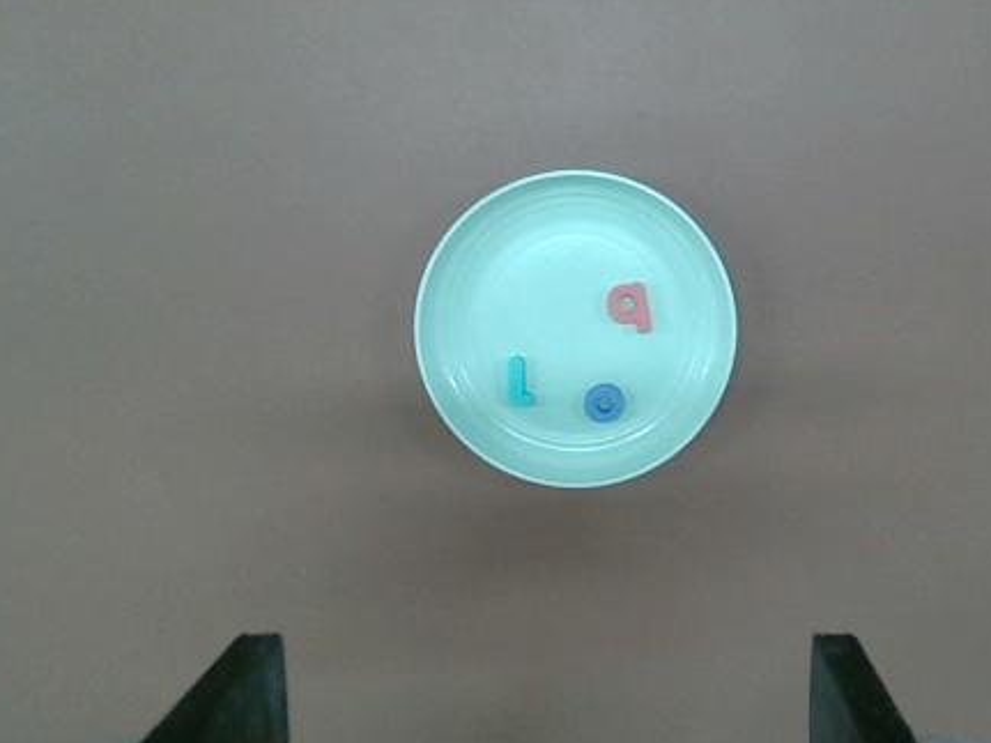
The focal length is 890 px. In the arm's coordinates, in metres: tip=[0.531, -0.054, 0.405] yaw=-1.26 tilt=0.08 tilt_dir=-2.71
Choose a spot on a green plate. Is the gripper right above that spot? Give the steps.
Green plate: at (578, 316)
Going straight down, the gripper lands at: (584, 304)
Error right in the picture ≈ -0.004 m
Error up in the picture ≈ -0.007 m
Picture right, in the arm's axes = (cos(yaw), sin(yaw)) = (cos(-1.26), sin(-1.26)) = (0.306, -0.952)
Picture up, in the arm's axes = (-sin(yaw), cos(yaw)) = (0.952, 0.306)
Move = error right × picture right + error up × picture up = -0.004 × (0.306, -0.952) + (-0.007) × (0.952, 0.306) = (-0.008, 0.002) m
Goal = tip + move = (0.531, -0.054) + (-0.008, 0.002) = (0.523, -0.052) m
Length of the move = √((-0.008)² + 0.002²) = 0.008 m
Lined up (within 0.02 m)? 0.008 < 0.02, so yes
